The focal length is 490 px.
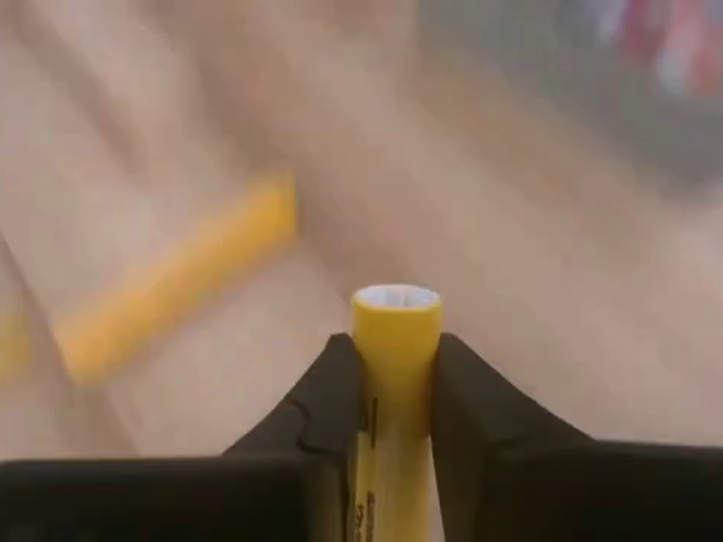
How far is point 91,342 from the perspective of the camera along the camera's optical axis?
0.676ft

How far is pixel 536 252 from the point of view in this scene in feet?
0.690

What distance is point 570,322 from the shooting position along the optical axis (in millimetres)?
201

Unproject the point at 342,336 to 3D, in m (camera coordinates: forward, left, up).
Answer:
(0.102, 0.004, -0.014)

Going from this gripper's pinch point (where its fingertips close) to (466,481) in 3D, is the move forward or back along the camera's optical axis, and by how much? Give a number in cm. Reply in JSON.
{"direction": "back", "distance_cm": 3.9}

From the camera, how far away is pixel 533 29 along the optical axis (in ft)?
0.795

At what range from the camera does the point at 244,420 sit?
19.4cm

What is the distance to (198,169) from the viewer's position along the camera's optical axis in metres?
0.229

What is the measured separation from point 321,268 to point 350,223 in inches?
0.96

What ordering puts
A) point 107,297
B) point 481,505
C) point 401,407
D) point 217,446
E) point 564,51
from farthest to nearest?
point 564,51, point 107,297, point 217,446, point 401,407, point 481,505

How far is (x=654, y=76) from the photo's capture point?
23.4 cm

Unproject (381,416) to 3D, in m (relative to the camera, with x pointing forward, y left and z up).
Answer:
(0.095, -0.004, -0.028)

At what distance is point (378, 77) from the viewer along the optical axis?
24.0 cm

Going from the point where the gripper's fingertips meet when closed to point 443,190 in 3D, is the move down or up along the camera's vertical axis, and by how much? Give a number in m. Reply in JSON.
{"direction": "up", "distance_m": 0.055}

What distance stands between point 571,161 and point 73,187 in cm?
23.4

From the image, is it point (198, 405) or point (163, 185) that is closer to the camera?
point (198, 405)

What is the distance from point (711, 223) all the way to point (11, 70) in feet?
1.149

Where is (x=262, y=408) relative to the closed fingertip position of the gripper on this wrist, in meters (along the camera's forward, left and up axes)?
(0.086, 0.045, -0.037)

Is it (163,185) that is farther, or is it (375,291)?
(163,185)

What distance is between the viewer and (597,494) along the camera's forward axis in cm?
4.3

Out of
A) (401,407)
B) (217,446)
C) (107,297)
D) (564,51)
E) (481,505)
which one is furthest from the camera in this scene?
(564,51)

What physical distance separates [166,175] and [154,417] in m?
0.111

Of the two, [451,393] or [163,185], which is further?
[163,185]

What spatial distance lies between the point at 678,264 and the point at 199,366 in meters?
0.204

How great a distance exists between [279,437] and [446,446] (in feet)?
0.102

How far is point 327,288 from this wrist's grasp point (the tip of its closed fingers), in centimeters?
10.2

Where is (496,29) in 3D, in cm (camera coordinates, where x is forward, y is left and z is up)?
(24.3, -6.6, 11.9)
